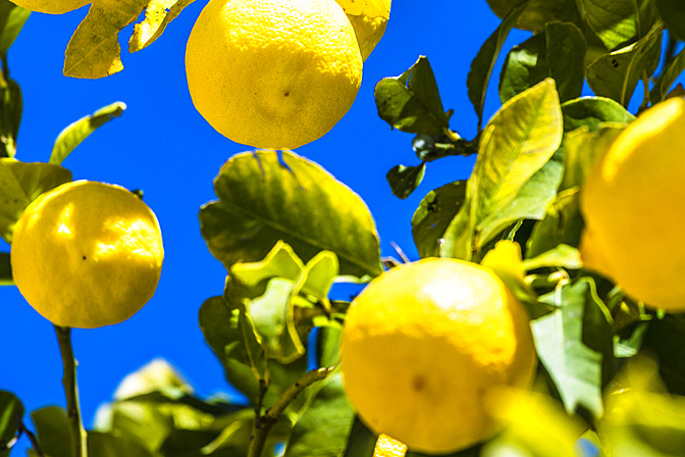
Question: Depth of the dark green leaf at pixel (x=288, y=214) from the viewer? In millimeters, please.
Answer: Somewhere near 512 mm.

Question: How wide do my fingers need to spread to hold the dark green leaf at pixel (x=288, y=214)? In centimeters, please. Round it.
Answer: About 5 cm across.

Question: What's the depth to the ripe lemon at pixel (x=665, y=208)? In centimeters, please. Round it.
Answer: Estimated at 41 cm.

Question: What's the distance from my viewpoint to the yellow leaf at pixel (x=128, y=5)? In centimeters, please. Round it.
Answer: It's 58 cm away.

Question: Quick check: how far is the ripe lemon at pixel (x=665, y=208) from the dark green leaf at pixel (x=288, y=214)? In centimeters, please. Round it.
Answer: It comes to 17 cm.

